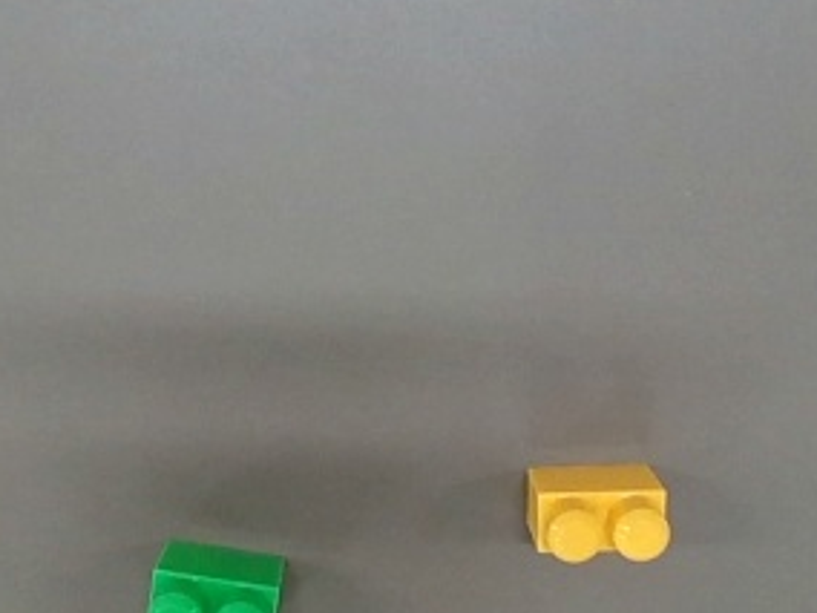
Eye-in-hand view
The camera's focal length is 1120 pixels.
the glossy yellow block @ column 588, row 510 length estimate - 66 millimeters
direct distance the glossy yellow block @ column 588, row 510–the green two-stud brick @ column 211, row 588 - 186 millimeters
